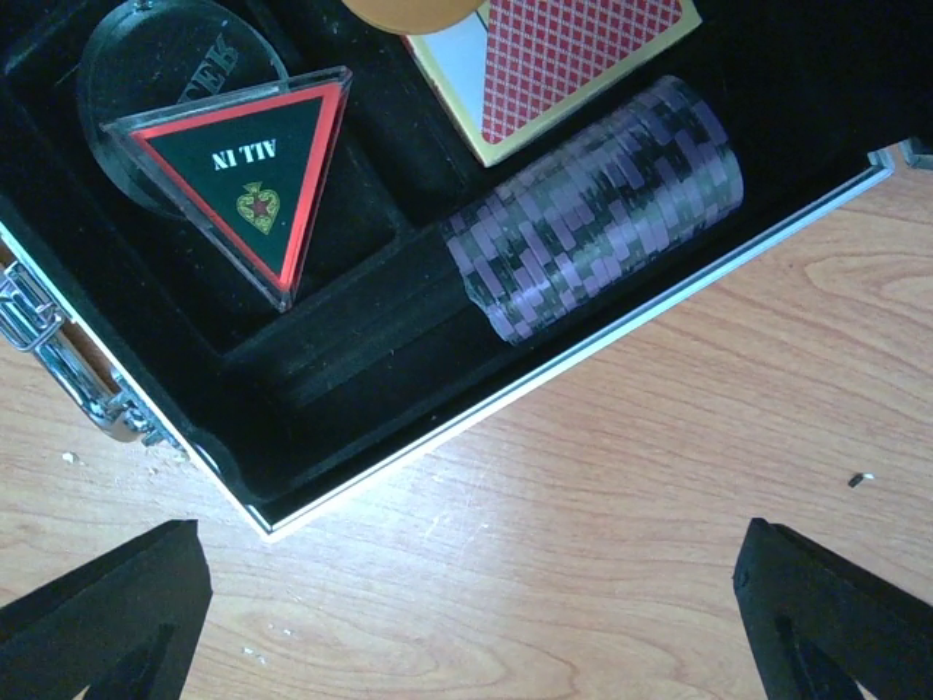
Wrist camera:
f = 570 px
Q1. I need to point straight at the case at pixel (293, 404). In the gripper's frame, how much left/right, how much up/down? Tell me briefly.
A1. Go 0.062 meters to the left and 0.031 meters down.

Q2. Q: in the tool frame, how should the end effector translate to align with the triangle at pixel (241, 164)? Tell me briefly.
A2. That's 0.067 meters to the left and 0.049 meters up.

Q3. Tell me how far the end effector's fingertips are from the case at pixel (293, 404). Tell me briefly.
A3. It measures 0.119 meters.

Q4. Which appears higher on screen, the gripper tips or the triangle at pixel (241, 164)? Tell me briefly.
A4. In the shot, the triangle at pixel (241, 164) appears higher than the gripper tips.

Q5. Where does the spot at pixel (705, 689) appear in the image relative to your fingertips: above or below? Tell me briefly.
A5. The spot at pixel (705, 689) appears below the fingertips in the image.

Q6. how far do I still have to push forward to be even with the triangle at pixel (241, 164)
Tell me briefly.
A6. Something like 0.095 meters.

